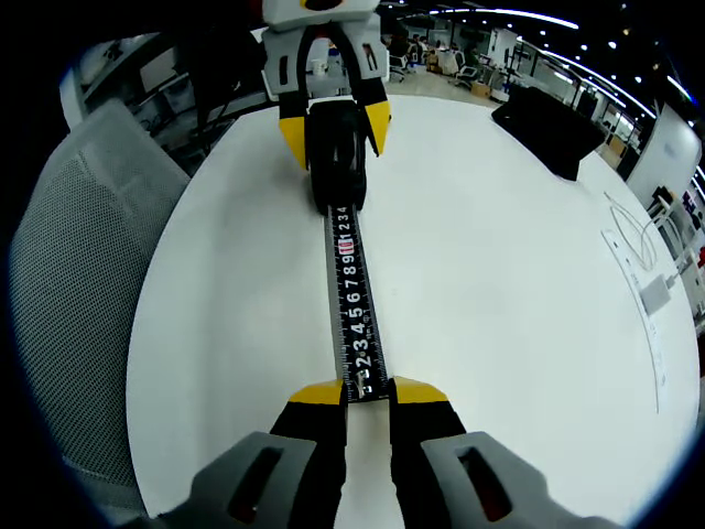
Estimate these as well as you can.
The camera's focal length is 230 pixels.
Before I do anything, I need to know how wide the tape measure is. Roughly 25 mm
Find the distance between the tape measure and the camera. Roughly 124 mm
